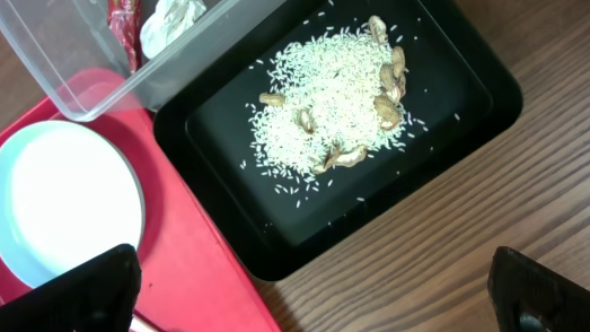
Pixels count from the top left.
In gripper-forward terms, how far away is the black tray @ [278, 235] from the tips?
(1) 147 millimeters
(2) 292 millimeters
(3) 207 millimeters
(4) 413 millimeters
3
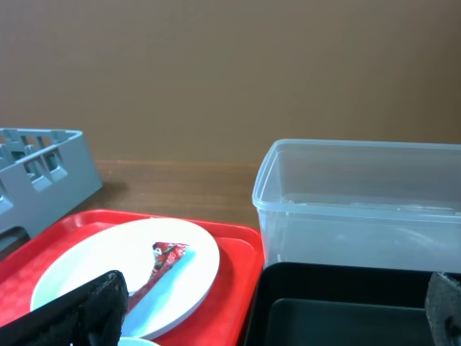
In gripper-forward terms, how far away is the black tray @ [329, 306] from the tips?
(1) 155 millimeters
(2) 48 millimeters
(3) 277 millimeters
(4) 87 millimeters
1
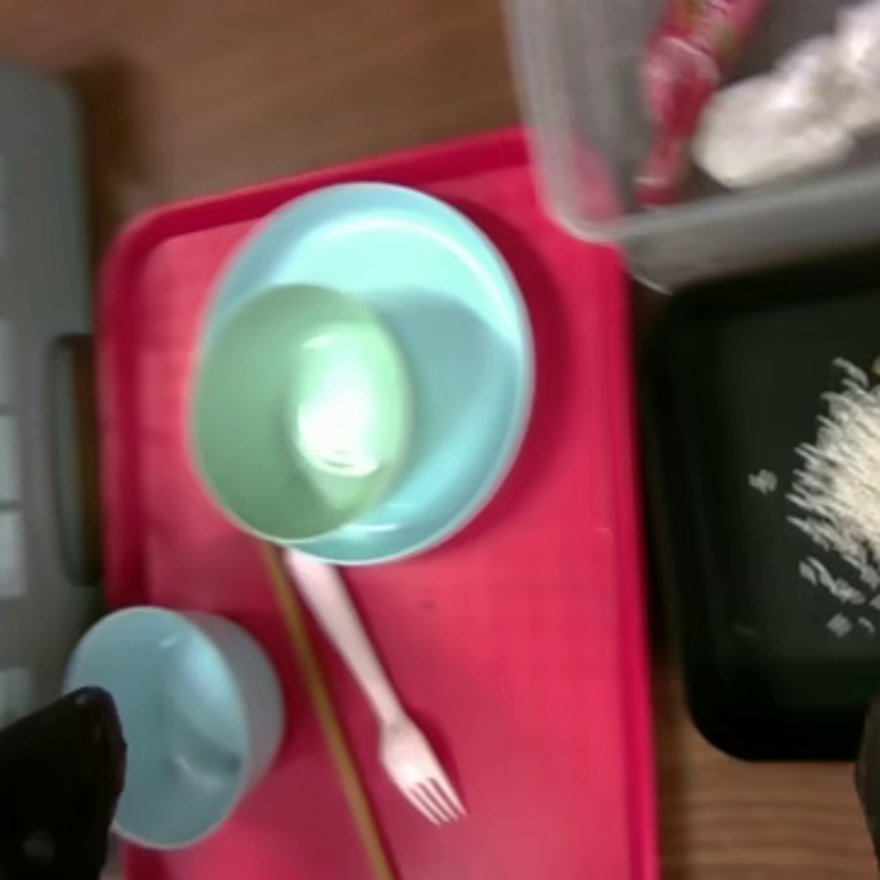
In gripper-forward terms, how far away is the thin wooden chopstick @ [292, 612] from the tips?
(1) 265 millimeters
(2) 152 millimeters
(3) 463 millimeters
1
